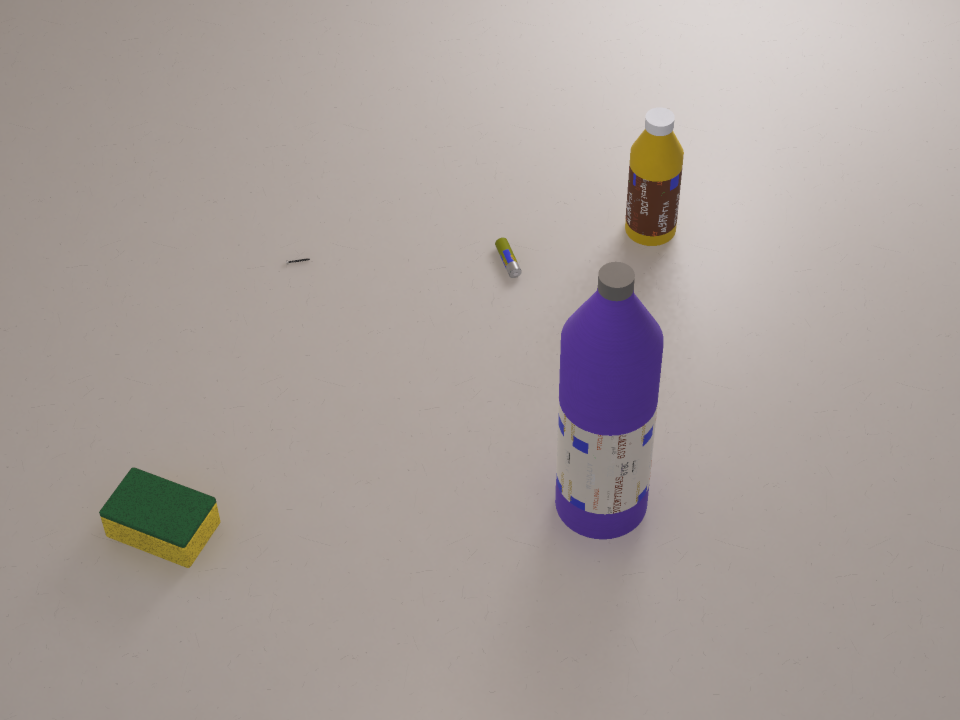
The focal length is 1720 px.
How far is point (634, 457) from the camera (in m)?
1.535
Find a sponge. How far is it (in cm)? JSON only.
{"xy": [160, 517], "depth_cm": 159.3}
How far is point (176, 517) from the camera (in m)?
1.592
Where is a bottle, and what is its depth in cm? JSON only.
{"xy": [607, 408], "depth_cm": 147.4}
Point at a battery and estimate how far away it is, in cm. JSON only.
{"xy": [508, 257], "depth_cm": 184.6}
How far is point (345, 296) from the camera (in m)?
1.830
